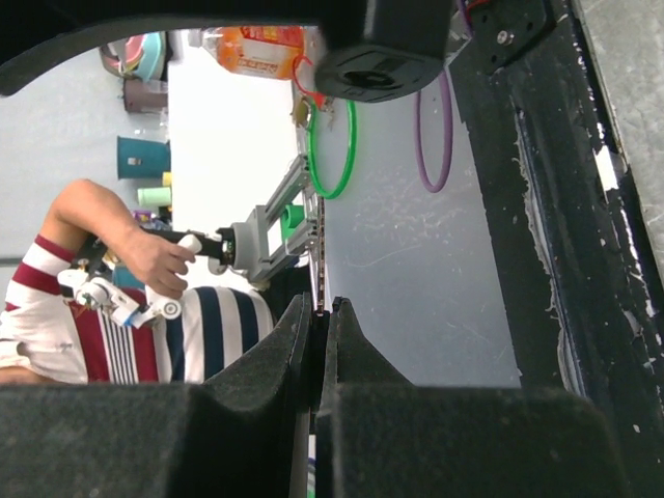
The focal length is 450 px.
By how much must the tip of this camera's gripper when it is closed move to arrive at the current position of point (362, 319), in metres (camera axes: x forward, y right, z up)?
(0.472, 0.045, -0.078)

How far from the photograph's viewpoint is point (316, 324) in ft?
0.370

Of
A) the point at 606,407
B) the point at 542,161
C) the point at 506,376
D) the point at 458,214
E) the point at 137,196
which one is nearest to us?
the point at 606,407

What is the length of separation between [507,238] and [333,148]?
397 mm

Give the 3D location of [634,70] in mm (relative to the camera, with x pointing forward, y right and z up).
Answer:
(274, 190, 112)

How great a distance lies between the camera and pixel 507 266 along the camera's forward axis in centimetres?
36.8

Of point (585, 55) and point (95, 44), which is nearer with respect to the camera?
point (95, 44)

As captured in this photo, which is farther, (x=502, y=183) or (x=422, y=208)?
(x=422, y=208)

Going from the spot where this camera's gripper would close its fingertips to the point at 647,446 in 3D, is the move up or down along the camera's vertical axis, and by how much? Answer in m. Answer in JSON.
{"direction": "down", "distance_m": 0.102}

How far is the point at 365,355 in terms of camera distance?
0.301 ft

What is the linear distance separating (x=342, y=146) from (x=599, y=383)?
0.476 m

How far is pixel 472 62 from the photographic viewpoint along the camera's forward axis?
404mm

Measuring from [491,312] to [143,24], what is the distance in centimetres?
34.2

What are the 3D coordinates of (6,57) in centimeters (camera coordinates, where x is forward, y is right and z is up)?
(12.5, -9.0, 5.3)

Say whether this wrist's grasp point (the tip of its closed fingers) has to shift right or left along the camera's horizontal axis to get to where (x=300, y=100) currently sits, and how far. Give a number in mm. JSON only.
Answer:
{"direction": "left", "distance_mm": 54}

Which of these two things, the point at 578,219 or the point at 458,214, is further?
the point at 458,214

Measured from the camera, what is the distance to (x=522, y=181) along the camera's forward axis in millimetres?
352

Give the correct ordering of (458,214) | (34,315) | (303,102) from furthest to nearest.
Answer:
1. (34,315)
2. (303,102)
3. (458,214)

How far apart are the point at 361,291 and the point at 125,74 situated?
9.103 feet

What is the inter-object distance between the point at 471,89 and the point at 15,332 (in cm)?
96.4

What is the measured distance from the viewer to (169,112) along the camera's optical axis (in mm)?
2628

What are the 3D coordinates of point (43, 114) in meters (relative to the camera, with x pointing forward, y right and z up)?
(2.542, -1.623, 0.756)

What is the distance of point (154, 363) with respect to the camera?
3.151 ft

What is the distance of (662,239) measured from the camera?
25.9 centimetres

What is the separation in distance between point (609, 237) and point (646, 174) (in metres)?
0.045

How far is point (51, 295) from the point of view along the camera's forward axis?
915mm

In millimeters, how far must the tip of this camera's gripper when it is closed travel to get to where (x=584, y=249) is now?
238
